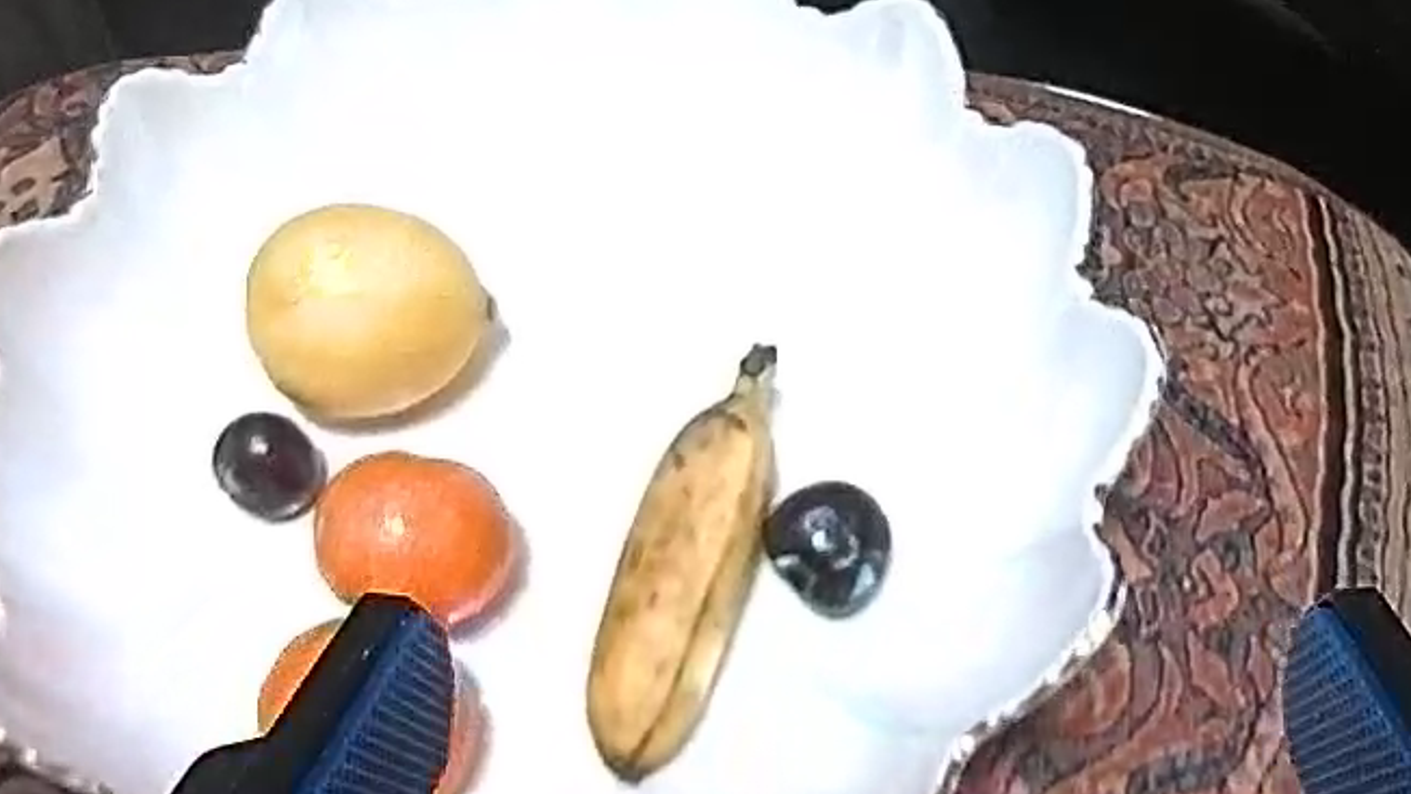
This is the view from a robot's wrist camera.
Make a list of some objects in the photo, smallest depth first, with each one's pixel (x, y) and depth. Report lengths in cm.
banana: [678, 591], 27.9 cm
dark round plum: [829, 541], 29.2 cm
dark round plum: [269, 466], 30.1 cm
yellow mango: [358, 312], 30.3 cm

